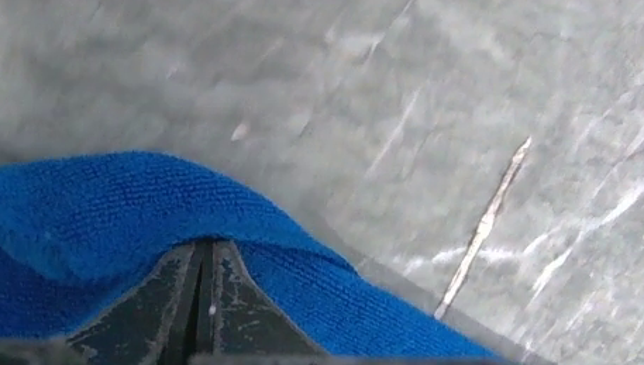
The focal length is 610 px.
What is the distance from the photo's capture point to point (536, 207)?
220mm

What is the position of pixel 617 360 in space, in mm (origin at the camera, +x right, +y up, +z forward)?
(122, -74, 276)

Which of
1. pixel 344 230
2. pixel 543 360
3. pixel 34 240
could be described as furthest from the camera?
pixel 543 360

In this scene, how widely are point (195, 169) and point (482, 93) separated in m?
0.10

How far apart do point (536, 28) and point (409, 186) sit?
6.4cm

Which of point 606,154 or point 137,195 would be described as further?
point 606,154

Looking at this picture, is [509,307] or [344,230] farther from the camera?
[509,307]

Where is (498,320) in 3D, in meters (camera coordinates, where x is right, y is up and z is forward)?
(0.061, -0.048, 0.226)

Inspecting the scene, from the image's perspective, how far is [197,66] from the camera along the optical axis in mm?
140

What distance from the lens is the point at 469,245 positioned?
208 mm

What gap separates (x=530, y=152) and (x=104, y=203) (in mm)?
142

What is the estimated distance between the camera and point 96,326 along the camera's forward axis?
81 millimetres

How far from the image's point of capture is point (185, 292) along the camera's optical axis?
0.10m

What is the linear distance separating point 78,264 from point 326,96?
2.98 inches

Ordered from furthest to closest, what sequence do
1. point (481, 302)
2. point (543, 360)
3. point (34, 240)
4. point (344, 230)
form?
point (543, 360) → point (481, 302) → point (344, 230) → point (34, 240)

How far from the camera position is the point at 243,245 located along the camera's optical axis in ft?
0.49

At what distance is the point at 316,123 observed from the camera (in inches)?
6.39

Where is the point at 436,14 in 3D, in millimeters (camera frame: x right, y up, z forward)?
(31, 47, 174)

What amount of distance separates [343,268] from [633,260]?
14.3 centimetres

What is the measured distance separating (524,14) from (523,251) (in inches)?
3.18

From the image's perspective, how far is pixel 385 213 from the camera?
184 mm

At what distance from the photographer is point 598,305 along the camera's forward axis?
256 millimetres

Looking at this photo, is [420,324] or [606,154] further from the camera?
[606,154]
